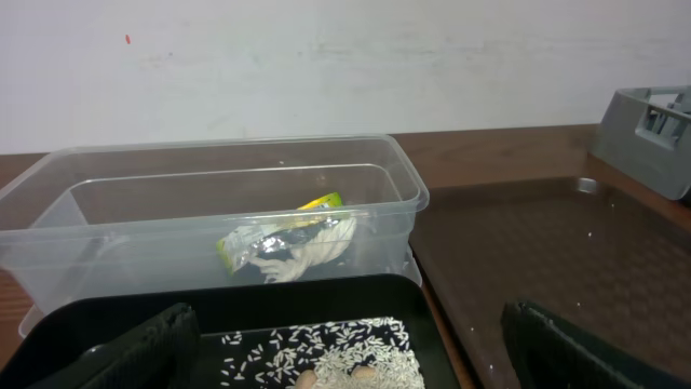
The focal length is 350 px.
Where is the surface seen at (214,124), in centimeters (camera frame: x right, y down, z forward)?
(-21.5, -11.3, 56.2)

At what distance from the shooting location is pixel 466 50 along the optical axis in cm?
57.0

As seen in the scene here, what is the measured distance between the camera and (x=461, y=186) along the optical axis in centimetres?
45.4

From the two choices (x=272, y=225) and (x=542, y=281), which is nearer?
(x=272, y=225)

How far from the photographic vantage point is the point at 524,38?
57.5cm

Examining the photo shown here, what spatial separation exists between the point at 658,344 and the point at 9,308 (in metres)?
0.52

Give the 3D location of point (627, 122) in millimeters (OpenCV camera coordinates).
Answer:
(402, -105, 499)

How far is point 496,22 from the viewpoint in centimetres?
55.4

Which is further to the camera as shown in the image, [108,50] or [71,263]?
[108,50]

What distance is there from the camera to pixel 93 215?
1.108ft

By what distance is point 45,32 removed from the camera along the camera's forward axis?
46.5 centimetres

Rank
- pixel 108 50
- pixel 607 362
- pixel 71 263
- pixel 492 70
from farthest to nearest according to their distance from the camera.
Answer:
pixel 492 70
pixel 108 50
pixel 71 263
pixel 607 362

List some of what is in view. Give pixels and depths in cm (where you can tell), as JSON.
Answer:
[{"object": "brown serving tray", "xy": [540, 265], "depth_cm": 33.9}, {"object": "crinkled wrapper", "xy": [283, 247], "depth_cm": 25.6}, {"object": "black tray", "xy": [233, 317], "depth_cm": 26.4}, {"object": "clear tub", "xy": [108, 233]}]

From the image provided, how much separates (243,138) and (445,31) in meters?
0.37

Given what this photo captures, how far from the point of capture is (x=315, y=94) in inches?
22.24

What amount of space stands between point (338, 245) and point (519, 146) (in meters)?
0.45

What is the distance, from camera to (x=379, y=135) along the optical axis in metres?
0.35

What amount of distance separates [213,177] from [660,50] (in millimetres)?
792
